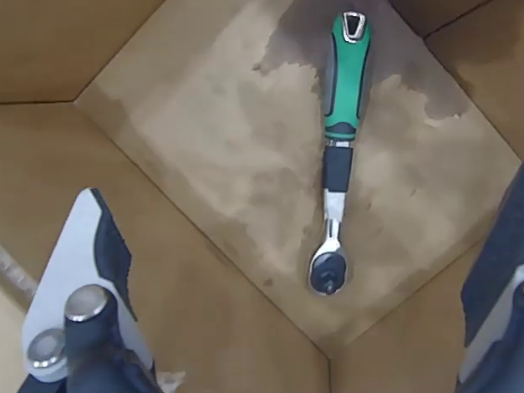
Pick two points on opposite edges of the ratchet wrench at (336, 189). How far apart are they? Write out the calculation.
True size ≈ 20.4 cm
Edge pixels: (327, 295), (353, 10)
Apparent size = √((353 − 327)² + (295 − 10)²) = 286 px
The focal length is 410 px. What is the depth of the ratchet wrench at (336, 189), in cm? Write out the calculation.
Depth = focal length × true size / apparent size = 410 × 20.4 / 286 = 29.2 cm
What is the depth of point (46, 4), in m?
0.193
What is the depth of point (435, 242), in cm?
31.2
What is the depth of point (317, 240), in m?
0.313
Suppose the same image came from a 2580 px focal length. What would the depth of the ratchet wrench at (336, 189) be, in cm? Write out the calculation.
Depth = focal length × true size / apparent size = 2580 × 20.4 / 286 = 184.0 cm
